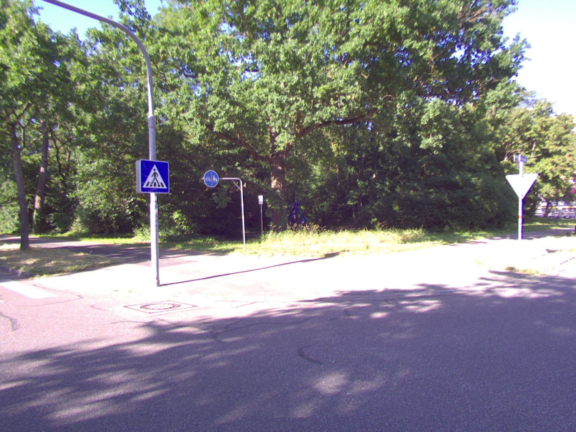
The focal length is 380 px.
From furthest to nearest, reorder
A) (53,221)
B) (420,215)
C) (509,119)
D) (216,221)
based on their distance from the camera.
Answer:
(53,221), (420,215), (216,221), (509,119)

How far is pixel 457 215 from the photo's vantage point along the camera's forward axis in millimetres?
26808

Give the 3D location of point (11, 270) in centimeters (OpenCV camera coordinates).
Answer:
(-888, 171, 1182)

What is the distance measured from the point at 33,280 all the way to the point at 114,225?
1872cm

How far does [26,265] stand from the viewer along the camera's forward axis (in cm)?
1230

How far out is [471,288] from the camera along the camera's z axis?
8.68 meters

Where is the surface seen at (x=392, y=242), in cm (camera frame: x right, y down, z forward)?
(487, 120, 1817)

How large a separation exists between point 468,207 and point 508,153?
1998cm

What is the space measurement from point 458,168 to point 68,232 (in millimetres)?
34159

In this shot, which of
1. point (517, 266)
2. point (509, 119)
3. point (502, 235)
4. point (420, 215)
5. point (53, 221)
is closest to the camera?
point (517, 266)

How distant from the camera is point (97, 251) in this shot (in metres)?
17.7

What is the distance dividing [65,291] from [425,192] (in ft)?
81.9

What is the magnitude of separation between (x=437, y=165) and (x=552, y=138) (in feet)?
37.8

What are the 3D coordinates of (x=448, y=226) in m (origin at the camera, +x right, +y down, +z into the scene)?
(11.05, 0.69, 27.17)

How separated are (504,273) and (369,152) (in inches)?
969

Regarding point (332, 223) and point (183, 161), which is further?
point (332, 223)

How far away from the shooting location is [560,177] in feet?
126

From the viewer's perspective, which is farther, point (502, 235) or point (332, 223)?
point (332, 223)

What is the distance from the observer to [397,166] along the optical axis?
33107mm

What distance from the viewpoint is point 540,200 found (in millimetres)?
42316

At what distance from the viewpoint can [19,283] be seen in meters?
9.68

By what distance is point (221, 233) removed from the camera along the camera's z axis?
81.0 feet

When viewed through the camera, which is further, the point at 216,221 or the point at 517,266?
the point at 216,221
